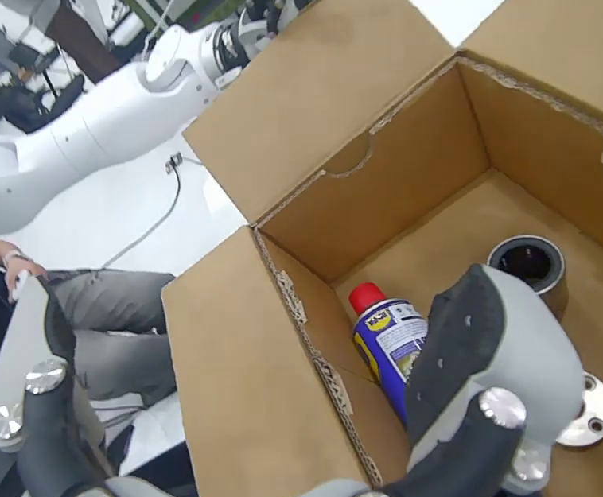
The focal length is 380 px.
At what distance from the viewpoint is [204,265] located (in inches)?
14.74

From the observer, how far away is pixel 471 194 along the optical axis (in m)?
0.43

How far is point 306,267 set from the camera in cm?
43.7

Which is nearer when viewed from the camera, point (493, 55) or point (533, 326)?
point (533, 326)

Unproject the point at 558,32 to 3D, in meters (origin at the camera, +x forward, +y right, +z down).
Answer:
(0.270, 0.175, -0.147)

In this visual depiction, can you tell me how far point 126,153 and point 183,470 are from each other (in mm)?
658

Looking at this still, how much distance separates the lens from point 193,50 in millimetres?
418

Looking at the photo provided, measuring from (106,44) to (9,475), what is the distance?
10.780 feet

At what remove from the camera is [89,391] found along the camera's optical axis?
2.691 ft

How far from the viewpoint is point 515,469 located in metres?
0.07

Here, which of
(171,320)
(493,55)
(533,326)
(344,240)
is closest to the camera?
(533,326)

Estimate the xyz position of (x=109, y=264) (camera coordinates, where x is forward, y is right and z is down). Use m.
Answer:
(1.901, -1.029, 0.087)

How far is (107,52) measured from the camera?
8.395 feet

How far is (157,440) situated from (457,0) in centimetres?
101.6

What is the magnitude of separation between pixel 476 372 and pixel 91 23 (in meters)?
3.38

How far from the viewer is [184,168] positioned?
78.56 inches

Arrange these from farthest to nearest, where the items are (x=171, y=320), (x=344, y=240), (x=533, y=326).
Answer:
(x=344, y=240)
(x=171, y=320)
(x=533, y=326)

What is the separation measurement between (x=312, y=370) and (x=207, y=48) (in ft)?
1.17

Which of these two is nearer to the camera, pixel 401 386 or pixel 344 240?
pixel 401 386

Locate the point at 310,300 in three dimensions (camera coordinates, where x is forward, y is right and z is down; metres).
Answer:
(0.347, 0.006, 0.048)

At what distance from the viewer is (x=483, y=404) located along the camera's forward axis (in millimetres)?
70

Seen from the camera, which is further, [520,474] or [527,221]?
[527,221]

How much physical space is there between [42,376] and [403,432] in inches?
12.03
